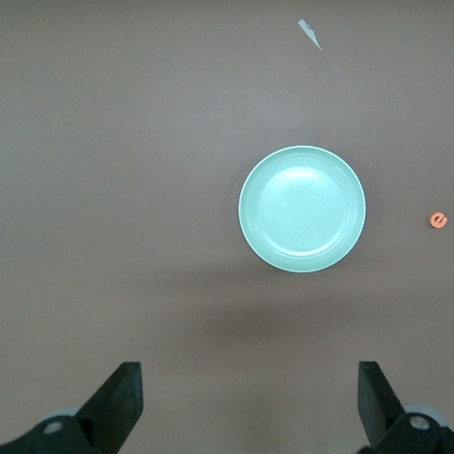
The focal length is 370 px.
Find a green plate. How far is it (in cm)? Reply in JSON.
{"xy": [302, 208], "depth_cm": 59.0}
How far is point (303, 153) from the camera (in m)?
0.569
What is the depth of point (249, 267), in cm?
60.5
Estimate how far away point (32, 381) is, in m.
0.625
